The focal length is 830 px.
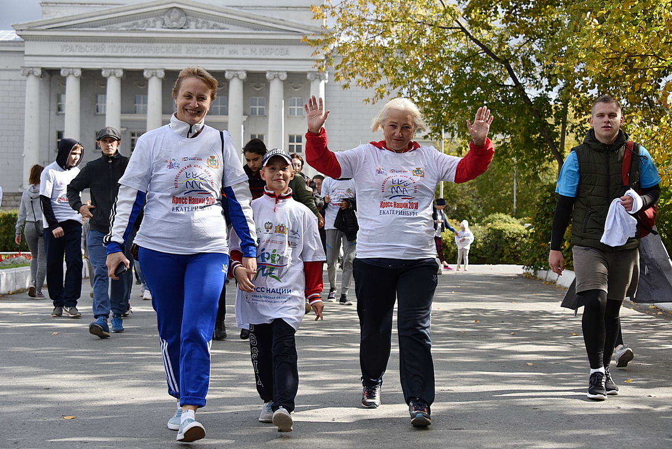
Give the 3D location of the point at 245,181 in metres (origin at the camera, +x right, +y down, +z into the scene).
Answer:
(-0.52, -0.24, 4.74)

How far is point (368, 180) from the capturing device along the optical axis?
516 centimetres

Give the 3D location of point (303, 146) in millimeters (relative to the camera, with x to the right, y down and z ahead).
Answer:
(-2489, -5914, 62906)

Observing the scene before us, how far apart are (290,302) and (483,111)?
5.27 feet

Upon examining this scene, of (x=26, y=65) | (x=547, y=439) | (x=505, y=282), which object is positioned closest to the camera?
(x=547, y=439)

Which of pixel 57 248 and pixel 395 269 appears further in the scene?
pixel 57 248

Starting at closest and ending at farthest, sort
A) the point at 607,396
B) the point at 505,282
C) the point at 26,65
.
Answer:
the point at 607,396 → the point at 505,282 → the point at 26,65

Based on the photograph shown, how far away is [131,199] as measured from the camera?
453cm

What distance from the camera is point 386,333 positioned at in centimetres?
517

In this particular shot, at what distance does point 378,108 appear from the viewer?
6862 centimetres

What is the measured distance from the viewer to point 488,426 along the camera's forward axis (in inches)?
186

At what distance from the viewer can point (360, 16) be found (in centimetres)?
2117

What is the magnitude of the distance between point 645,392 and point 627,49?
502 centimetres

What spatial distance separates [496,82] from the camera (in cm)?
1947

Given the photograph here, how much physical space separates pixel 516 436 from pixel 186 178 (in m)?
2.27

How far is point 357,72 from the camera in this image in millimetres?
21344

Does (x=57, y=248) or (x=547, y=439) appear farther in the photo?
(x=57, y=248)

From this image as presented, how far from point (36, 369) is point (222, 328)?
88.6 inches

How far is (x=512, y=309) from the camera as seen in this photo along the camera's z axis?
12.0m

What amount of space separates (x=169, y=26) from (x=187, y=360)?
2300 inches

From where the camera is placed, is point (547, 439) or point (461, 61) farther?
point (461, 61)

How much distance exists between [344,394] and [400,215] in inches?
55.2

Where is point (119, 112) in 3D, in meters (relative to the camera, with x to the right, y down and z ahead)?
(-15.78, -8.12, 60.34)
